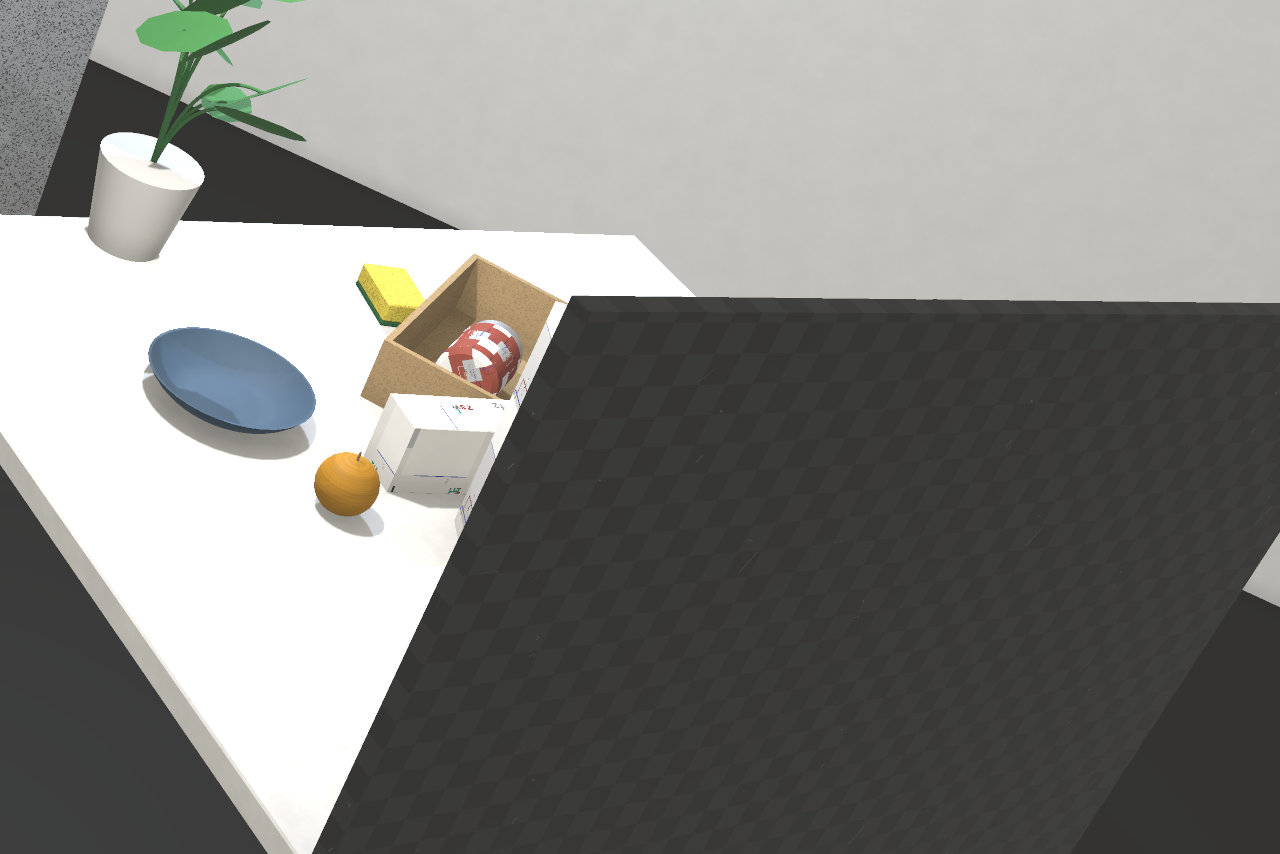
Query: Work out whether the jar seen at (485,355) or point (830,703) is the more distant one.
Result: The jar seen at (485,355).
Query: depth of the box seen at (432,442)
Result: 2.60m.
Query: From this vantage point, how far off is the bowl seen at (231,380)?
Result: 2.67m.
Query: Please tell me the depth of the sponge seen at (389,293) as seen from the camera.
Result: 2.92m.
Query: Okay, point (617,34) versus point (478,460): which one's closer to the camera?
Result: Point (478,460).
Query: Determine whether point (233,335) is positioned at a distance of less than 6m from the camera. True or false?
Result: True.
